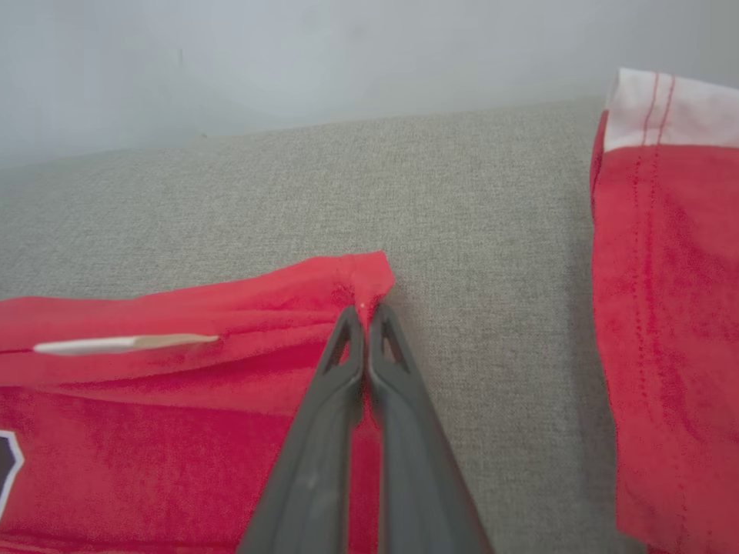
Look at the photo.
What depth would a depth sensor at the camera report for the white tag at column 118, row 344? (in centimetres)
15.1cm
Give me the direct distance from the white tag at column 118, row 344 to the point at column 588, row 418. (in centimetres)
17.5cm
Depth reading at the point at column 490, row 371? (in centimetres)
13.4cm
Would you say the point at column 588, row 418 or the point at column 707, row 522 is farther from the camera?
the point at column 588, row 418
